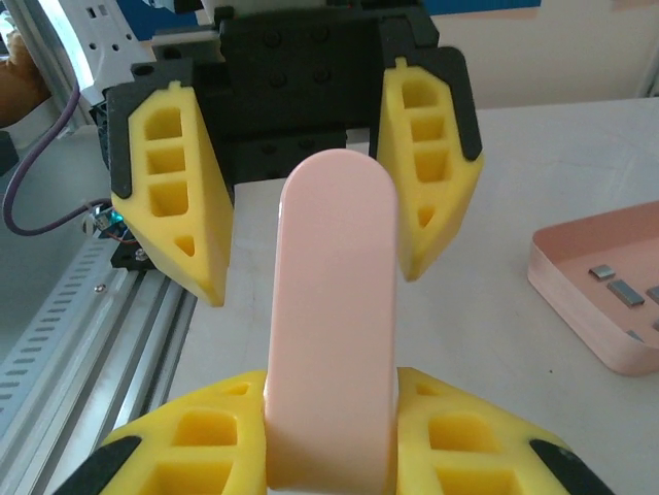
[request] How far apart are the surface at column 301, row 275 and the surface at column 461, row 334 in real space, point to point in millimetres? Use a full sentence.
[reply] Measured point to point, the surface at column 301, row 275 and the surface at column 461, row 334 are 283 mm apart.
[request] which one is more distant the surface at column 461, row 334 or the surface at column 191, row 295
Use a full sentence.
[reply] Measured from the camera, the farther of the surface at column 461, row 334 and the surface at column 191, row 295 is the surface at column 191, row 295.
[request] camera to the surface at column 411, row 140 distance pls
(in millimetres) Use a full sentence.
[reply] The surface at column 411, row 140 lies at roughly 117 mm from the camera.
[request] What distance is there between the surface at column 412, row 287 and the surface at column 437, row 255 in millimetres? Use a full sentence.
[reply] The surface at column 412, row 287 and the surface at column 437, row 255 sit about 253 mm from each other.
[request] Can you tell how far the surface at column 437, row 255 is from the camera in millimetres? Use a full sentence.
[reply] The camera is separated from the surface at column 437, row 255 by 120 mm.
